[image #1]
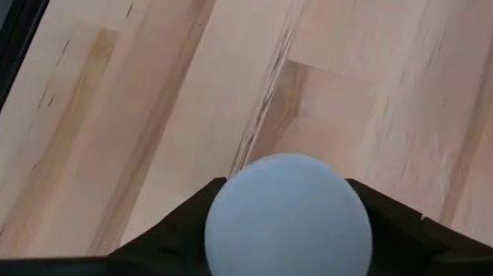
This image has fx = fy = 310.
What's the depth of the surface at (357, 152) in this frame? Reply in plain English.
The depth is 13.3 cm.

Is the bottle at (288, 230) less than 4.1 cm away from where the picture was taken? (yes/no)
No

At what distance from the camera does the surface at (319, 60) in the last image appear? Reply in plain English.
The surface at (319, 60) in the last image sits about 14.2 cm away.

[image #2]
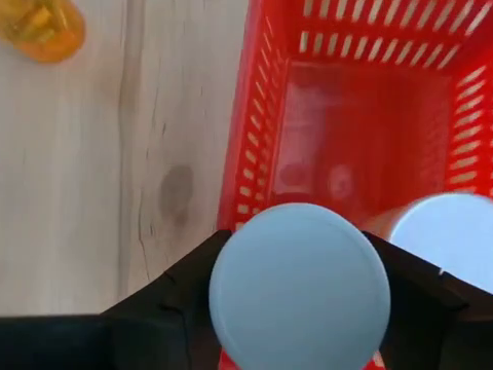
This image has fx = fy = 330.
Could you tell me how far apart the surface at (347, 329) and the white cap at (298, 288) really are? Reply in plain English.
That's roughly 1.3 cm.

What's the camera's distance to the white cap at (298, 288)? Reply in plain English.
Estimated at 6.7 cm.

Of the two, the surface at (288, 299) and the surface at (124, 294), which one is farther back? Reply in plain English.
The surface at (124, 294).

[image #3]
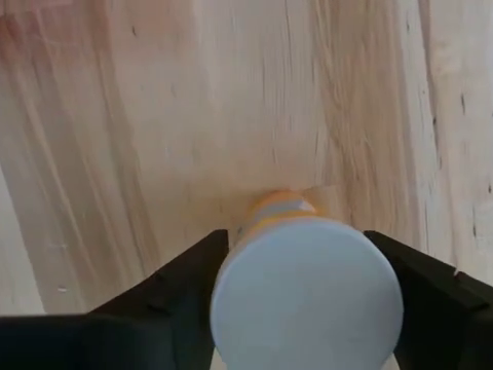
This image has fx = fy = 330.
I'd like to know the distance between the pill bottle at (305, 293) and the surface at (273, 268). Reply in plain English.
I'd say 0.9 cm.

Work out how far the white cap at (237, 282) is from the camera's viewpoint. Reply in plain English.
Approximately 7.3 cm.

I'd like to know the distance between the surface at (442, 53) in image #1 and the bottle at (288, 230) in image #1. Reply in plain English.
Just about 11.4 cm.

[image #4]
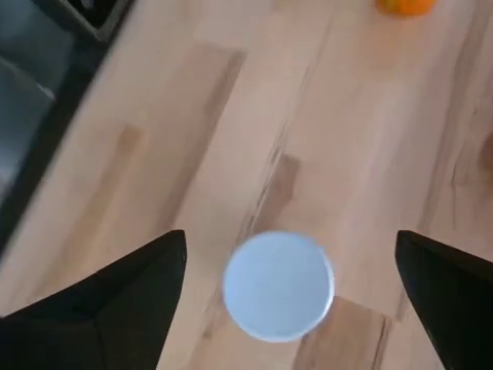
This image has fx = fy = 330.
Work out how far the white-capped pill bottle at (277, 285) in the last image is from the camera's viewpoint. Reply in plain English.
About 10.7 cm.

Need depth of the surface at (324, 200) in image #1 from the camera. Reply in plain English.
It's 7.0 cm away.

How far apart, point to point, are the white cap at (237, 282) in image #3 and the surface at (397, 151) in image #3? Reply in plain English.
Best guess: 9.7 cm.

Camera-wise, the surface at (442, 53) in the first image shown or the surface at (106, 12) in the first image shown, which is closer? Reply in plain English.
The surface at (442, 53) in the first image shown.

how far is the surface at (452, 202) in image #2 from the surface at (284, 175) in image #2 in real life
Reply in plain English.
It comes to 8.3 cm.

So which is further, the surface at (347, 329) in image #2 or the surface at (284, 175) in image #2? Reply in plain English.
My answer is the surface at (284, 175) in image #2.

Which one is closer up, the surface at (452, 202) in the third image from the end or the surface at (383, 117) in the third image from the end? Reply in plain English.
The surface at (452, 202) in the third image from the end is nearer the lens.

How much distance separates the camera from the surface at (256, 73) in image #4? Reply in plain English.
Depth: 20.9 cm.

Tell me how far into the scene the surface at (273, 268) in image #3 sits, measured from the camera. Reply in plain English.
I'd say 7.3 cm.

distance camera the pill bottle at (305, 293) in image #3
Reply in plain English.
The camera is 7.4 cm from the pill bottle at (305, 293) in image #3.

